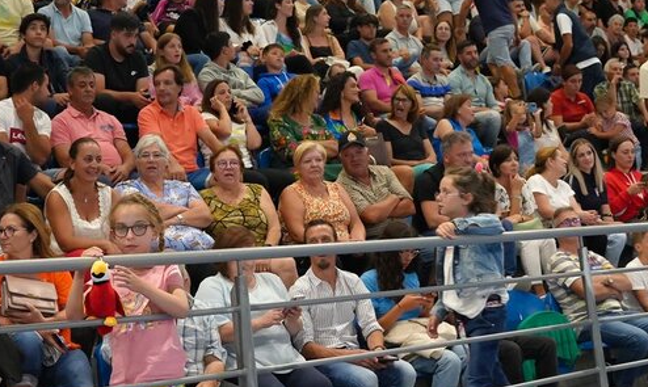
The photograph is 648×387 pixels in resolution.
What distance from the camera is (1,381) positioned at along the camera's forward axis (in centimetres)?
402

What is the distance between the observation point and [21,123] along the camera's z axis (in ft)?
20.2

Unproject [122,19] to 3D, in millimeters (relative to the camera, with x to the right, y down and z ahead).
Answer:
(-1386, -1201, 7324)

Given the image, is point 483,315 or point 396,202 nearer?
point 483,315

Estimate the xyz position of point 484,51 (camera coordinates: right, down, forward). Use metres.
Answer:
(1.55, -1.37, 10.28)

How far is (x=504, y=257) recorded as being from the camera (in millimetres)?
4650

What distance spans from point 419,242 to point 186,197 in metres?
1.92

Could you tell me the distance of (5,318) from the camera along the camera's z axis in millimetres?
4091

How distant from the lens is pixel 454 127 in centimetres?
790

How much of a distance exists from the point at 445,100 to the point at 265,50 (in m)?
1.42

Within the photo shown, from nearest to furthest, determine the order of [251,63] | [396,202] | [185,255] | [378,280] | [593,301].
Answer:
[185,255] → [593,301] → [378,280] → [396,202] → [251,63]

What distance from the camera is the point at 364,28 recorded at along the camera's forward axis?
936 cm

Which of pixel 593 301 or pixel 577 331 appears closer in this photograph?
pixel 593 301

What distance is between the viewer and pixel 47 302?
409cm

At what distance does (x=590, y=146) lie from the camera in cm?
746

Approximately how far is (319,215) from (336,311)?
1023 mm

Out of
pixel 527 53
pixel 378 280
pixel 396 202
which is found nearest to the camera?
pixel 378 280

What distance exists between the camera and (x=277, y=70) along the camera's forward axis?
8.00 m

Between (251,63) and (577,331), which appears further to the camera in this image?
(251,63)

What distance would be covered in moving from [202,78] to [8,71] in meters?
1.32

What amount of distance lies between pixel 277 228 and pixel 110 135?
4.30ft

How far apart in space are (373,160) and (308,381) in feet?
10.1

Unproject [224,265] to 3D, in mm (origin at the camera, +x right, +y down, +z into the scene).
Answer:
(-433, 315, 4670)
